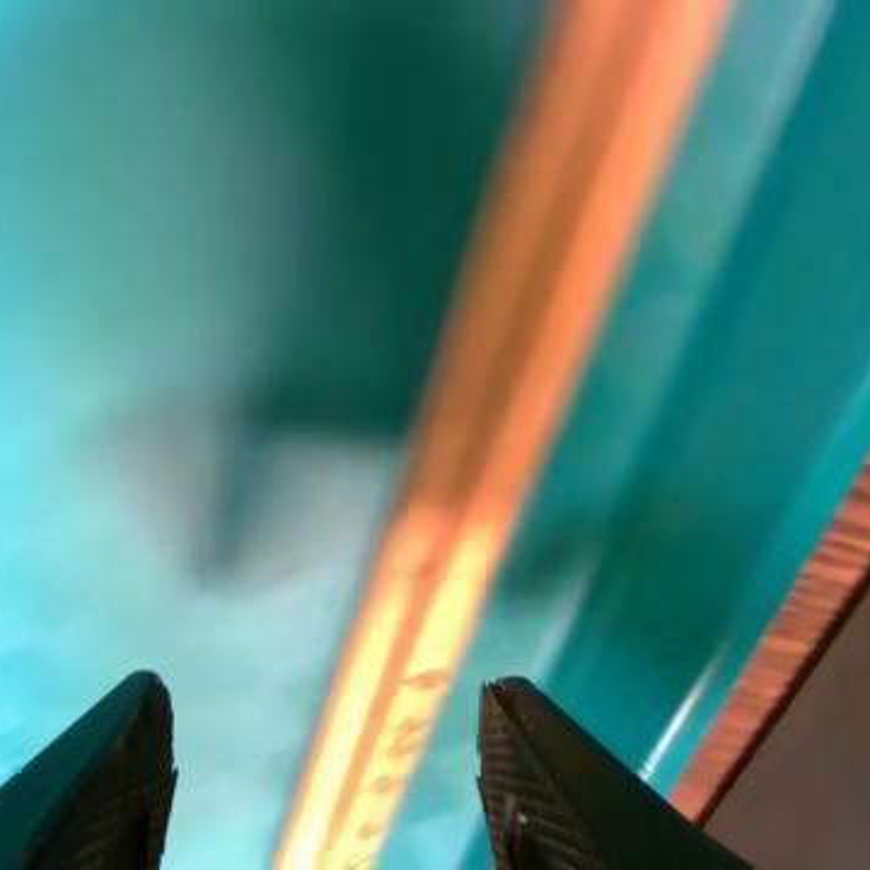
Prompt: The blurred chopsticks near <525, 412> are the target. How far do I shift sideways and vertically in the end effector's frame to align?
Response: right 2.5 centimeters and up 3.3 centimeters

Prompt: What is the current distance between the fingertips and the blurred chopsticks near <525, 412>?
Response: 4.5 centimeters

